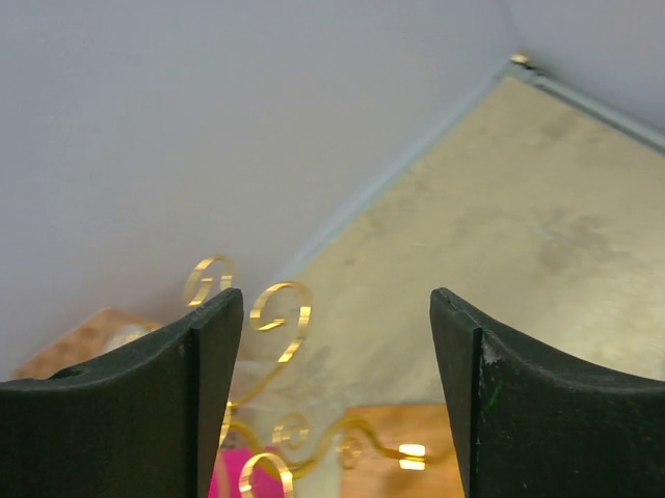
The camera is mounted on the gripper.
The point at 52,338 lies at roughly 73.3 cm from the camera.
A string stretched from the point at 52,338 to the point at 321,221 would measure 53.5 cm.
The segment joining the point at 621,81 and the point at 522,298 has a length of 30.0 cm.
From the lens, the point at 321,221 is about 77.5 cm away.
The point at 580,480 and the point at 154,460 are 7.7 cm apart.
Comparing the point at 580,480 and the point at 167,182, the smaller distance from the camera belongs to the point at 580,480.
